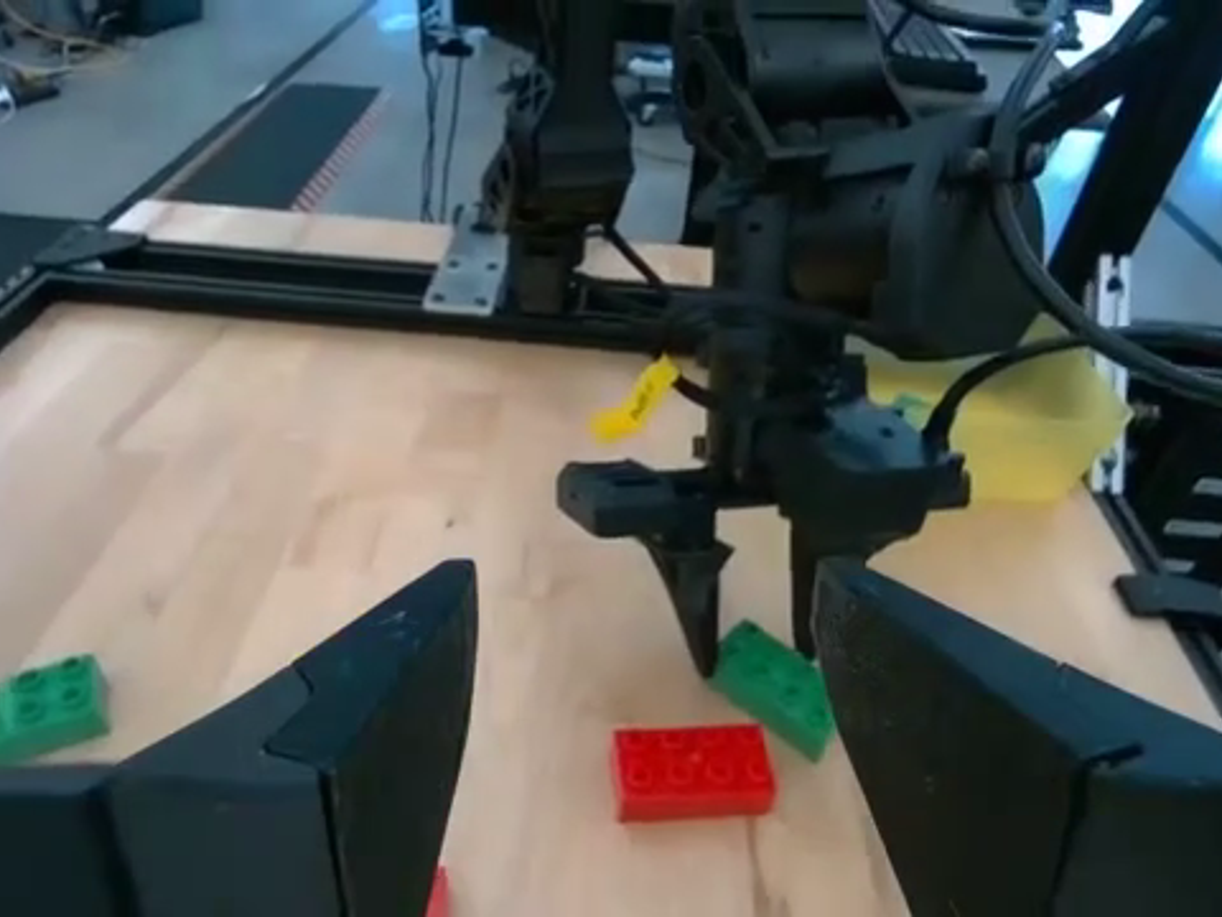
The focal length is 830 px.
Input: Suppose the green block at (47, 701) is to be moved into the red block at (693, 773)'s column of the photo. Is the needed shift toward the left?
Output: No
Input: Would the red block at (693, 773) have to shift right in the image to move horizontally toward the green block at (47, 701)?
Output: No
